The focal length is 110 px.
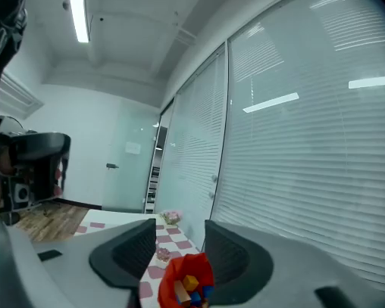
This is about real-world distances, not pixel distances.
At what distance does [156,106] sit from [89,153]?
1.773 metres

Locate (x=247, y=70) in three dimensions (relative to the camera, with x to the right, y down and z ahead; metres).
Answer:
(0.338, -0.497, 0.585)

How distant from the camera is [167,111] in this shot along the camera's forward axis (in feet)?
7.406

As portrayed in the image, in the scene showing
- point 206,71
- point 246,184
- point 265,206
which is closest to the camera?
point 265,206

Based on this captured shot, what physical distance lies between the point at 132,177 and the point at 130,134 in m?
0.902

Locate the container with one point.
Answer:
(180,307)

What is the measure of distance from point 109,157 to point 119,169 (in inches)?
12.82

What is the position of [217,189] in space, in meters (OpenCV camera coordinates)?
(0.143, 0.194, 0.609)

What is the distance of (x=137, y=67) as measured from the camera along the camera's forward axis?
88.78 inches

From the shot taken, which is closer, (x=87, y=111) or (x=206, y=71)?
(x=206, y=71)

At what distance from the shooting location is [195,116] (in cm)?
104.0

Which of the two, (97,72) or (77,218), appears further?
(97,72)

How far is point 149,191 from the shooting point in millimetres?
2383

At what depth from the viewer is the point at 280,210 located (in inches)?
13.05

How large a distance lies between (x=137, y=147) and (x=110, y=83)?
161.4cm

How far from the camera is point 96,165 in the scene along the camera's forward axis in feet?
5.833

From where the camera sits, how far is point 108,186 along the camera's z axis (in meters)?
1.838

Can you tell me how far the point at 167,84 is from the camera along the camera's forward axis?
243.5 cm
